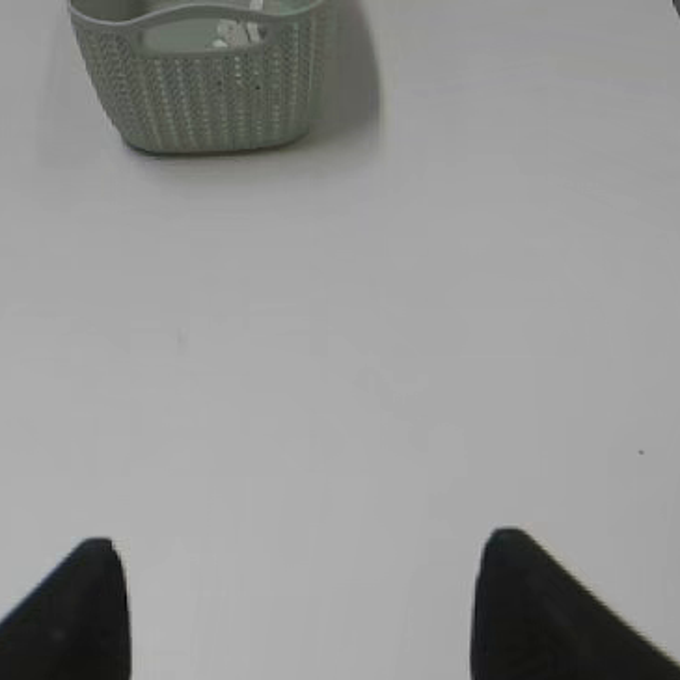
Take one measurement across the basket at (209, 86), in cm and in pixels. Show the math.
Physical size ~ 12.7 cm
Edge pixels: (90, 78), (321, 78)
Apparent size = 321 - 90 = 231 px
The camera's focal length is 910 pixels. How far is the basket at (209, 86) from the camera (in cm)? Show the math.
Depth = focal length * physical size / apparent size = 910 * 12.7 / 231 = 50.0 cm
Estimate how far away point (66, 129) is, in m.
0.56
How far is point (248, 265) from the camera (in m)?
0.48
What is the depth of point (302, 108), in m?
0.53
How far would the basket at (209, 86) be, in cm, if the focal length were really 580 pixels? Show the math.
Depth = focal length * physical size / apparent size = 580 * 12.7 / 231 = 31.9 cm
